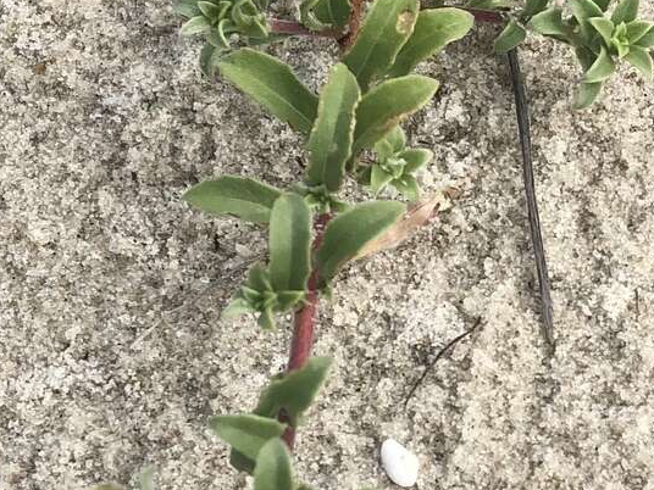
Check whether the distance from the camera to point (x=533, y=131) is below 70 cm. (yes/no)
Yes.
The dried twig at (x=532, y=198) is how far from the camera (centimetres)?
The camera sees the dried twig at (x=532, y=198) at a depth of 34.0 cm.
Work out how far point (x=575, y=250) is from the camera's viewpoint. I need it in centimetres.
From where the picture was taken, point (x=575, y=250) is about 34.0 cm away.
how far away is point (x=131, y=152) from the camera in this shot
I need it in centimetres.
Point (x=131, y=152) appears at a camera distance of 34.3 cm.
